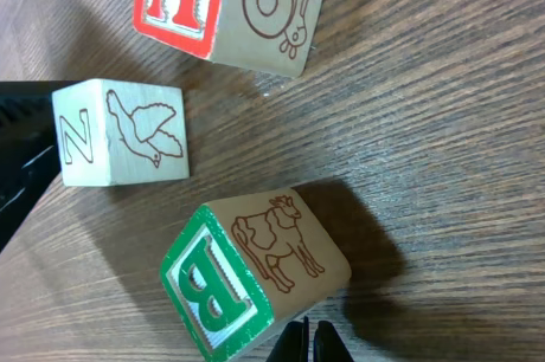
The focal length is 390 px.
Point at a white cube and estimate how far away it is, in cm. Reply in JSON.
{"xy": [120, 117], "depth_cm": 11.0}
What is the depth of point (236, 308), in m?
0.08
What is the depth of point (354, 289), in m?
0.10
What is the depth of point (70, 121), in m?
0.12
